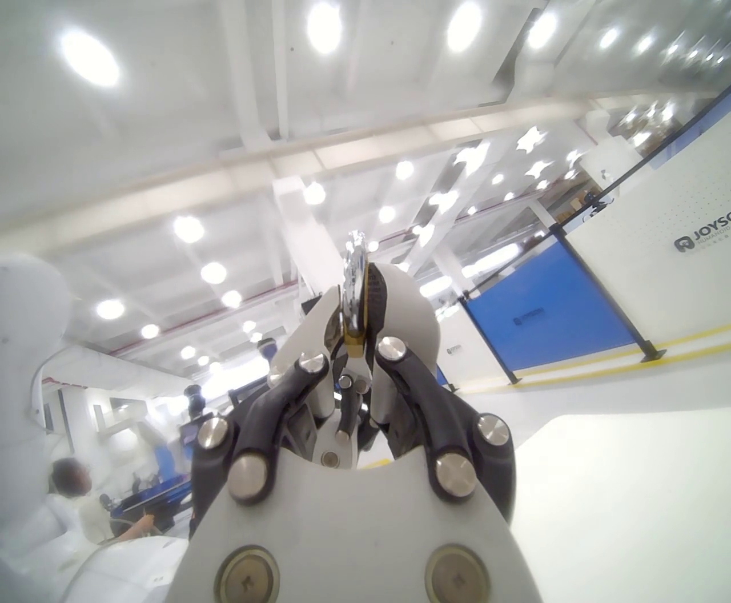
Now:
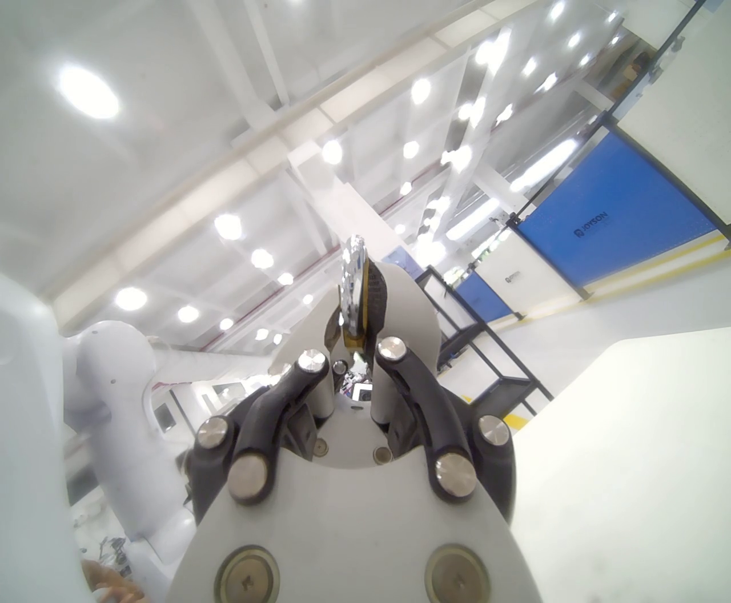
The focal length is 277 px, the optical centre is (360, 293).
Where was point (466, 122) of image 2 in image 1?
[435, 207]
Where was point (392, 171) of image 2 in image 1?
[364, 227]
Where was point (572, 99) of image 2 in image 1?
[525, 212]
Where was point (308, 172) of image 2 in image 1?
[287, 204]
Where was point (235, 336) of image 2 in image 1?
[155, 347]
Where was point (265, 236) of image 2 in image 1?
[224, 251]
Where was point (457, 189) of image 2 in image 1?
[417, 260]
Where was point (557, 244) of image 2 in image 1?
[497, 328]
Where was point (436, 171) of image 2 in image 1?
[403, 238]
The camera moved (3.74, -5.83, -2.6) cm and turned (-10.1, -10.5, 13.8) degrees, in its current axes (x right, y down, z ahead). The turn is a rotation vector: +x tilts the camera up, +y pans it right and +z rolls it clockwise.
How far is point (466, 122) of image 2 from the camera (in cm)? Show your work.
In image 1: (435, 207)
Lens distortion: small
Without the rotation = (435, 207) rotated by (10.1, 10.5, -13.8) degrees = (468, 117)
Shift in y = 117 − 122 = -5 px, too small to triangulate
Depth ≈ 542.7 cm
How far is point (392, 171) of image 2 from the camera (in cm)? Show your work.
In image 1: (364, 227)
Lens distortion: small
Without the rotation = (364, 227) rotated by (10.1, 10.5, -13.8) degrees = (393, 166)
Shift in y = 166 − 171 = -5 px, too small to triangulate
Depth ≈ 538.2 cm
